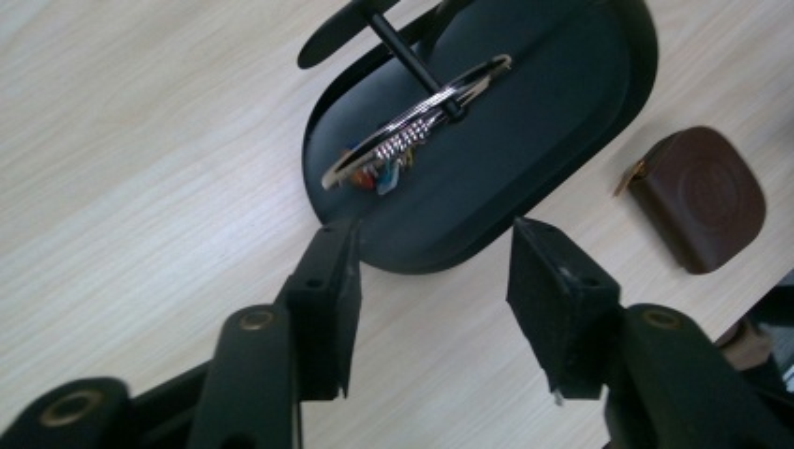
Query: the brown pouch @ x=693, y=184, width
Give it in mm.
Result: Maybe 107 millimeters.
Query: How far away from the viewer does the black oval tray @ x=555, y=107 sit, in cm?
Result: That's 32.2 centimeters.
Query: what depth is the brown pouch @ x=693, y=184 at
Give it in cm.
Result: Around 31.1 centimeters.
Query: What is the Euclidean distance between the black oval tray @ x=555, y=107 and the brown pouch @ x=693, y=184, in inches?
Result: Best guess: 4.8 inches.
